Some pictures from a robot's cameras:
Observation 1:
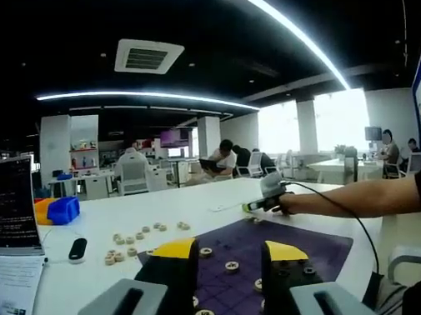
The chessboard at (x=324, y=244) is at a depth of 0.31 meters.
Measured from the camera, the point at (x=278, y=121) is 5.40 meters away.
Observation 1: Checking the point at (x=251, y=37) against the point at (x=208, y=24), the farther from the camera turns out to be the point at (x=251, y=37).
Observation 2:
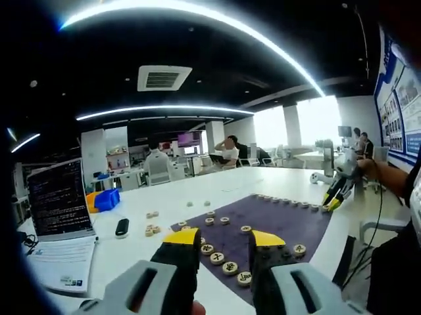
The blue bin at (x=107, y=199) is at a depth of 0.53 meters.
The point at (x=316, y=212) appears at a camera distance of 0.35 meters.
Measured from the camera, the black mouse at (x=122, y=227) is 0.34 meters away.
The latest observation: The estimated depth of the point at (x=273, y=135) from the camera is 5.22 meters.
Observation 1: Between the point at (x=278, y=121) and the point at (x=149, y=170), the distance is 4.36 meters.
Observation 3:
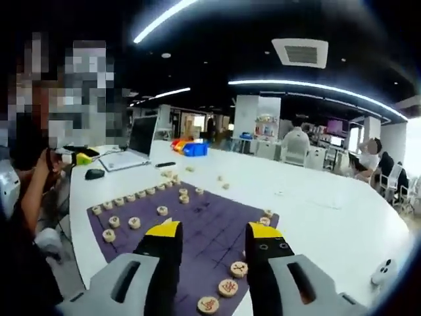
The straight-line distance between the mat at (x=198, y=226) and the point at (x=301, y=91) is 5.25 meters.
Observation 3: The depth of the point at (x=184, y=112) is 5.59 meters.
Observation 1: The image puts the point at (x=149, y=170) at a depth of 2.89 meters.
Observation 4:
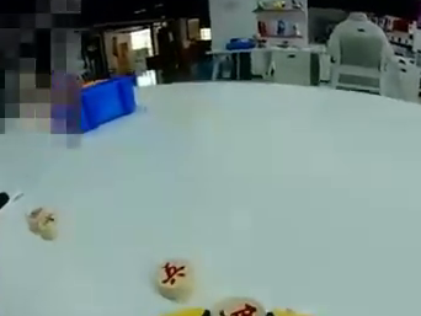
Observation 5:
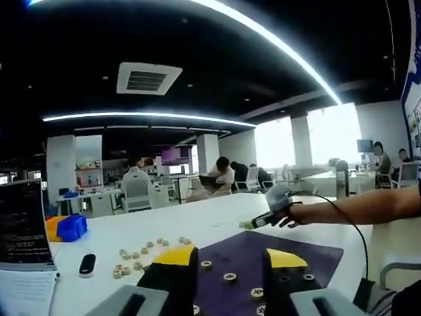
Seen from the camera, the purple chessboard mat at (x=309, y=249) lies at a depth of 0.35 meters.
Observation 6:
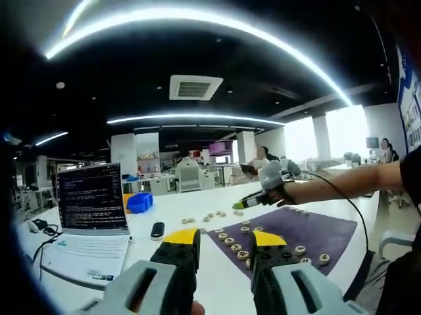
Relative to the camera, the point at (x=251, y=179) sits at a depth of 2.70 meters.
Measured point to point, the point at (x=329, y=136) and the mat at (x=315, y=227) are 5.10 meters apart.
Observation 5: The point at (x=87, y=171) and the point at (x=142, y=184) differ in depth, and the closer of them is the point at (x=142, y=184).
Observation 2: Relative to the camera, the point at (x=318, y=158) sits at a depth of 2.04 meters.
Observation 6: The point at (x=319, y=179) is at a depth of 0.32 meters.
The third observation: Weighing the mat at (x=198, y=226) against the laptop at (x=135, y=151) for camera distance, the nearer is the mat.
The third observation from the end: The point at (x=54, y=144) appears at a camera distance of 0.46 meters.
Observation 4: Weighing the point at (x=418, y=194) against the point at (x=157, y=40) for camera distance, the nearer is the point at (x=418, y=194).
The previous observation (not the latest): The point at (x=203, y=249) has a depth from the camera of 0.46 meters.
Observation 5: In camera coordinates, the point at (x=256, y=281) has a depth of 0.27 meters.
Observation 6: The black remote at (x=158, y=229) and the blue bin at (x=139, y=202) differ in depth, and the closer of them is the black remote.
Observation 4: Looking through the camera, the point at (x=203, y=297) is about 0.14 meters away.
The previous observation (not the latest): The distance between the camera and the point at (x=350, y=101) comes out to 3.35 meters.
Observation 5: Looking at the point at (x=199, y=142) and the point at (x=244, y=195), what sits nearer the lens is the point at (x=244, y=195).
